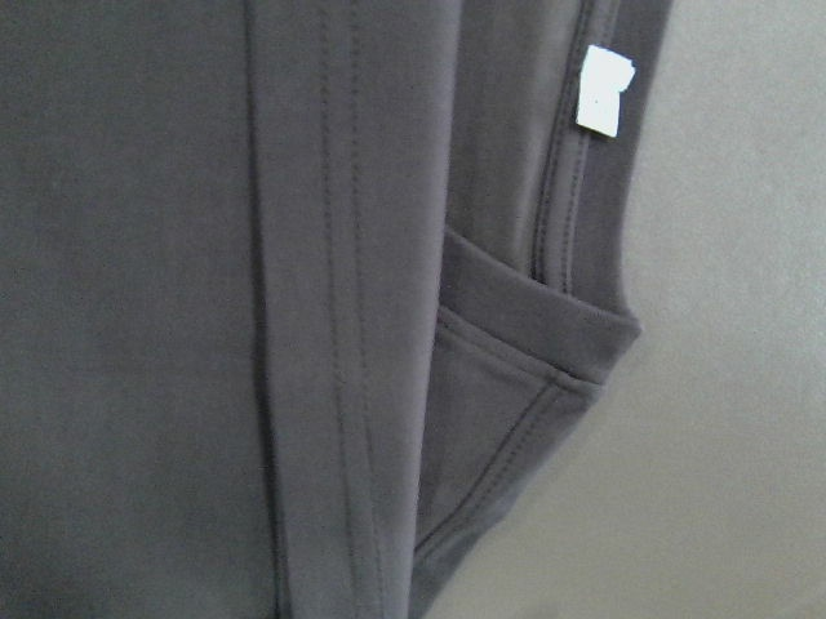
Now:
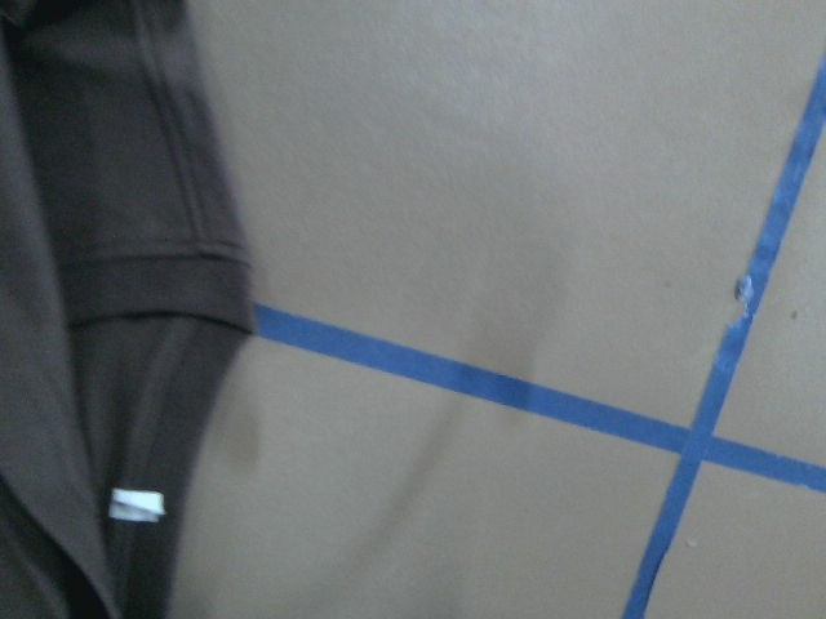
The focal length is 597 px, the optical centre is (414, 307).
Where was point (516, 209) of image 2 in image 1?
out of view
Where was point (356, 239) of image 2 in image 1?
out of view
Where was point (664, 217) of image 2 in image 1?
out of view
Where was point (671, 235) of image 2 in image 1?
out of view
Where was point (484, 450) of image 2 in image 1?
out of view
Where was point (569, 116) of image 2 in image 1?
out of view
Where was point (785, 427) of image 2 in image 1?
out of view
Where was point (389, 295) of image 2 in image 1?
out of view
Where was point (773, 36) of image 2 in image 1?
out of view
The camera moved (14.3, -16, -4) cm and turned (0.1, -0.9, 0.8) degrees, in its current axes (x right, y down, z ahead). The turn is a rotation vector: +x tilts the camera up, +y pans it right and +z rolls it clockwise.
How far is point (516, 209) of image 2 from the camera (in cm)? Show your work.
Match in image 1: out of view, so can't triangulate
Depth ≈ 19.6 cm
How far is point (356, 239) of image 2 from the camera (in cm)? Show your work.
Match in image 1: out of view, so can't triangulate
Depth ≈ 18.7 cm
